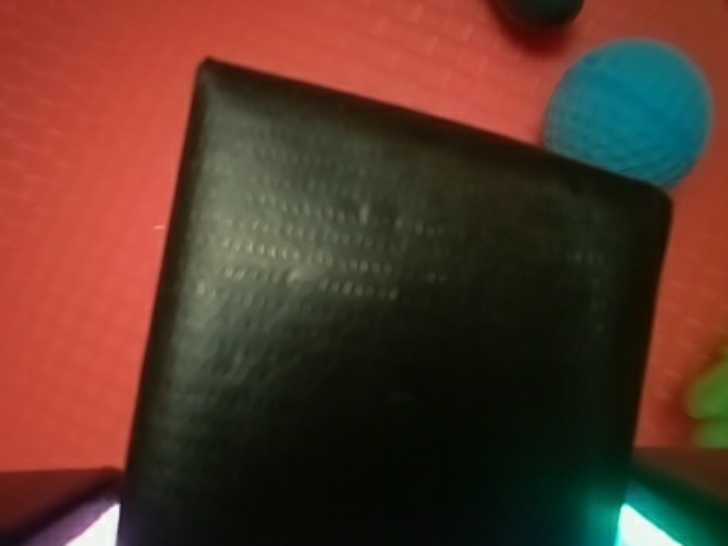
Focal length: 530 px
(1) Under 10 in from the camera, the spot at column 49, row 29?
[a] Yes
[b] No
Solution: [a]
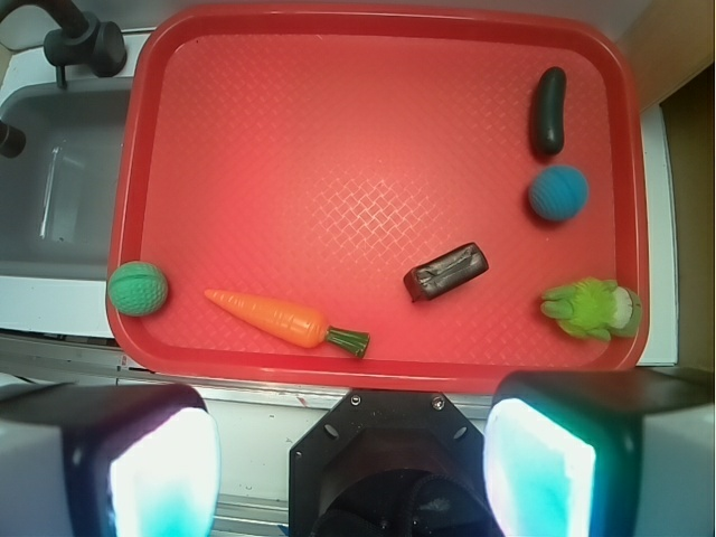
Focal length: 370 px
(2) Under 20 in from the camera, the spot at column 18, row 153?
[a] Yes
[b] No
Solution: [a]
